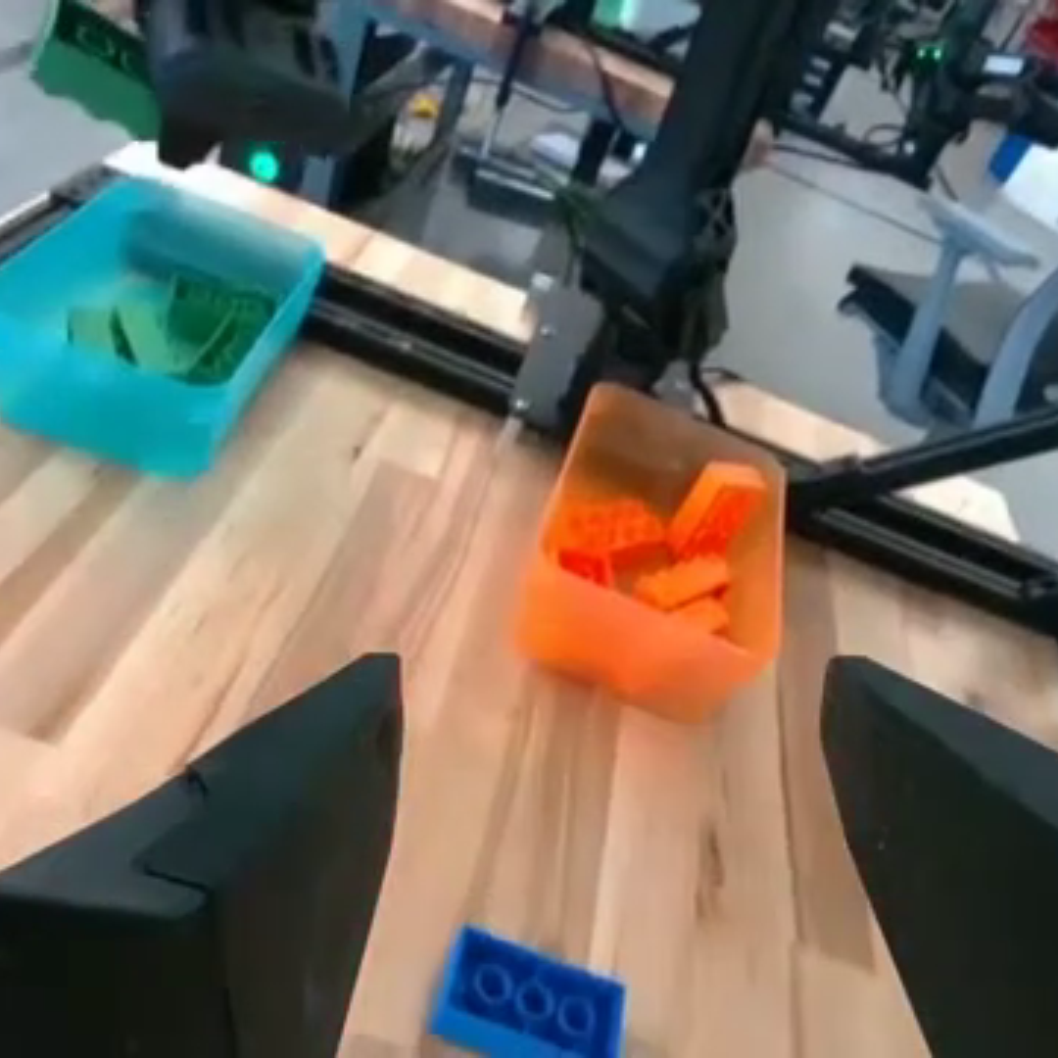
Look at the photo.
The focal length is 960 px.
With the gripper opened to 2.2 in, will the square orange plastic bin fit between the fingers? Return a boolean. false
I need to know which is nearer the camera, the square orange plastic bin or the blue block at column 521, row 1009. the blue block
